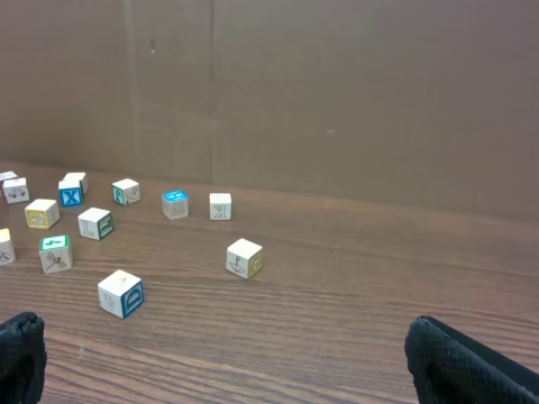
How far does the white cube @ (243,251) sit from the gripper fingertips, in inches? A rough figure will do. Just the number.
12

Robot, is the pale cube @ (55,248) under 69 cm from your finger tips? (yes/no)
Yes.

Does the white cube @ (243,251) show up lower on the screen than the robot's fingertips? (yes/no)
No.

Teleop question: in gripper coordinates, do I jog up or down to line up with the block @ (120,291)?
down

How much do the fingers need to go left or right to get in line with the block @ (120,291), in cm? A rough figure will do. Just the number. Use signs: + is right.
-11

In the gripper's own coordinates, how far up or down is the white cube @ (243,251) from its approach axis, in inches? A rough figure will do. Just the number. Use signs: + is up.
-6

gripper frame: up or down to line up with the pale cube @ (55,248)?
down

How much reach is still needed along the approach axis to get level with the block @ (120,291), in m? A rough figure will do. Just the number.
0.20

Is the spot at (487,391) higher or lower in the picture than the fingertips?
Lower.

